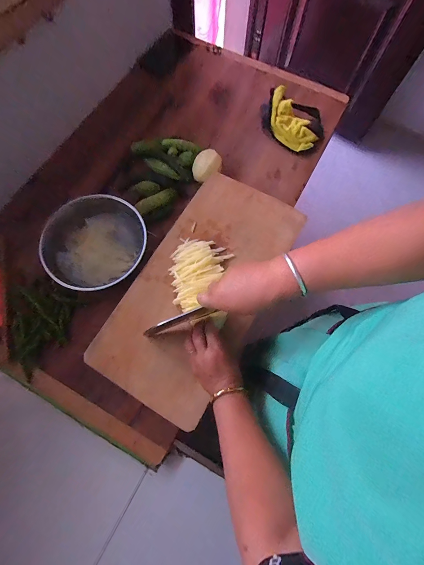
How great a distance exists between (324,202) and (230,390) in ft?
4.757

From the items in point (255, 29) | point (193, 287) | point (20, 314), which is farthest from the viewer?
point (255, 29)

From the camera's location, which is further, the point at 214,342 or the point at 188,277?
the point at 188,277

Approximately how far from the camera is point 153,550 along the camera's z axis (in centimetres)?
62.3

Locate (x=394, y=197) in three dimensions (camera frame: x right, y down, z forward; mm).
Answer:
(1058, -492, 1553)

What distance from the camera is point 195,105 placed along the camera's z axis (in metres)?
0.767

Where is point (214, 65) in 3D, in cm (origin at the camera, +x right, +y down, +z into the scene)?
(0.9, -63.8, 78.6)

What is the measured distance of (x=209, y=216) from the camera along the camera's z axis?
568mm

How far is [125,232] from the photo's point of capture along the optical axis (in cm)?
58.2

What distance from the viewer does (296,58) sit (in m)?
1.513

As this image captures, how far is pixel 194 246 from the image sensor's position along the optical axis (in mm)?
523

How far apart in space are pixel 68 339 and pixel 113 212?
0.924 ft

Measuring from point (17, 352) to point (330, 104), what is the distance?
38.85 inches

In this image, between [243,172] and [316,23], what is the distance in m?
1.234

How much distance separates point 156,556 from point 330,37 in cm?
210.4

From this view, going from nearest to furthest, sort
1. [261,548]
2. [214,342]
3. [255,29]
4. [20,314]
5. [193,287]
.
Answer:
[261,548]
[214,342]
[193,287]
[20,314]
[255,29]

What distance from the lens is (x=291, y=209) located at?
1.852 ft

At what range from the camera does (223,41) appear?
1679 millimetres

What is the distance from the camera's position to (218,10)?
1524 mm

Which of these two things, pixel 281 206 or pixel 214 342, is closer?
pixel 214 342

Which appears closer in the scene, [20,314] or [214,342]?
[214,342]

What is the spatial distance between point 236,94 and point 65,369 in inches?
33.35

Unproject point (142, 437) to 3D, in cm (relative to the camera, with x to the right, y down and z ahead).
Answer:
(-12.8, 28.7, 49.4)
